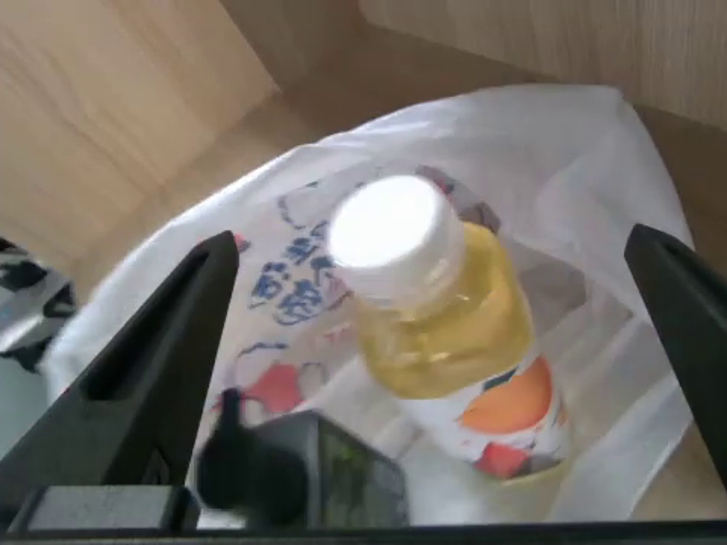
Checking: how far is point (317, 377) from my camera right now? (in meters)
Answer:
Point (317, 377) sits about 0.342 m away.
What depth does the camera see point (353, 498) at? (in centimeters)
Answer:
It's about 21.9 cm away.
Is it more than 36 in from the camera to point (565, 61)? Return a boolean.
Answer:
false
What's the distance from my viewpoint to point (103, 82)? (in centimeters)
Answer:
53.3 cm or so.
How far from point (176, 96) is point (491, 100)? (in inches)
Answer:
Best guess: 18.4 in.
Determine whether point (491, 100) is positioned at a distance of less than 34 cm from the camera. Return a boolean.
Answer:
true
